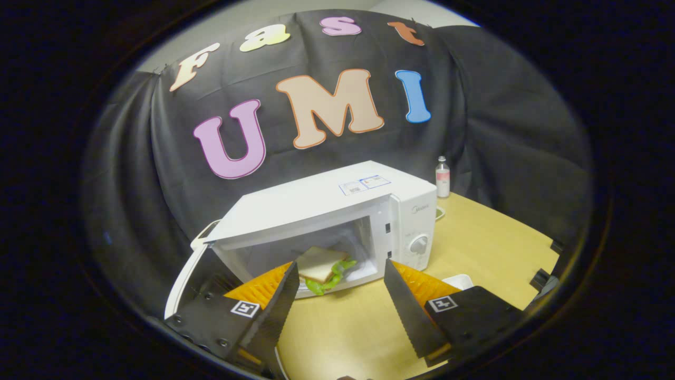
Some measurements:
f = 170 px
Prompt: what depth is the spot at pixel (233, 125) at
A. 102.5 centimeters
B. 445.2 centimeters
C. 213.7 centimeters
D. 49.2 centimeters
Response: D

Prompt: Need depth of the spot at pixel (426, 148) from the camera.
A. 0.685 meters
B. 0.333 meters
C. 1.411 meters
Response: A

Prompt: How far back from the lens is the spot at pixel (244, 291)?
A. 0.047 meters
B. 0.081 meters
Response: B

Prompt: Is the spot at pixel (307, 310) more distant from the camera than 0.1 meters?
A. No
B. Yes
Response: B

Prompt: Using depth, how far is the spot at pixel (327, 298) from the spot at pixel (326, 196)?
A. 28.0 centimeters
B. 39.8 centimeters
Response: A

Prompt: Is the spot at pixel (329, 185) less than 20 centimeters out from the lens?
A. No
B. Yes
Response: A

